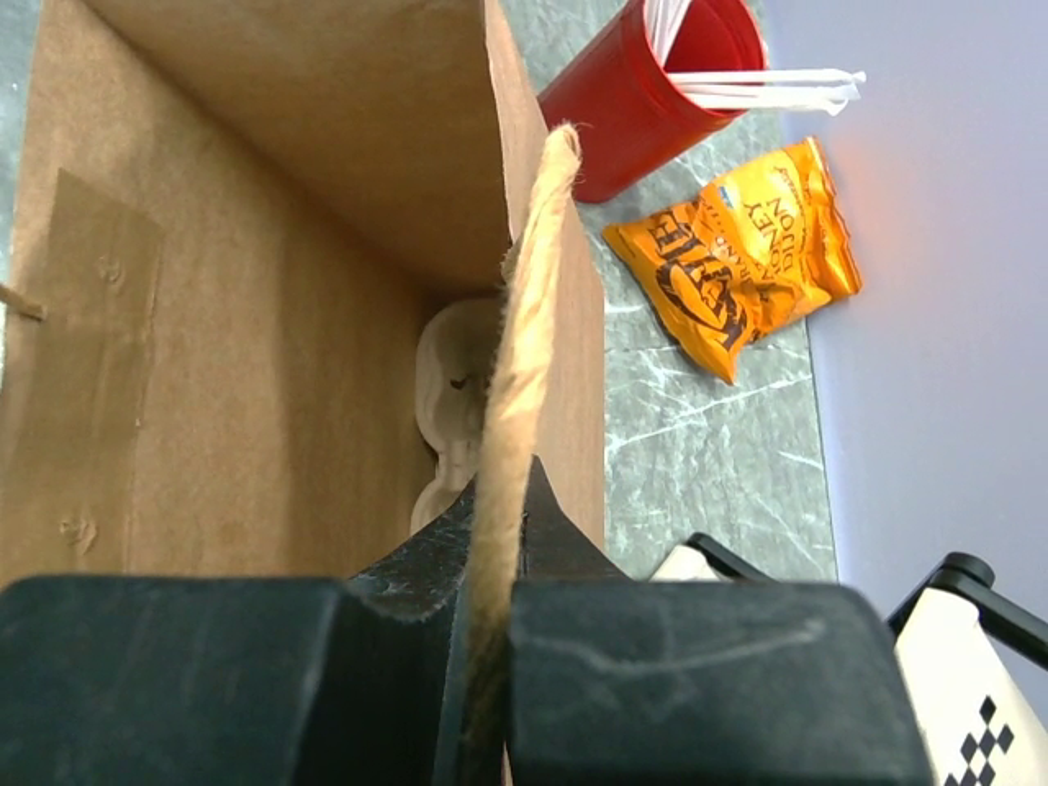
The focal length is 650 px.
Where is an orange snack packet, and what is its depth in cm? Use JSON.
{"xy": [737, 262], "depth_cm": 54.2}
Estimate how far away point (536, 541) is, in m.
0.092
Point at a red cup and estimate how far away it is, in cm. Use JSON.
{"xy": [634, 121], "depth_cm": 43.4}
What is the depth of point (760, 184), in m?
0.607
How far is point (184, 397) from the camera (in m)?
0.215
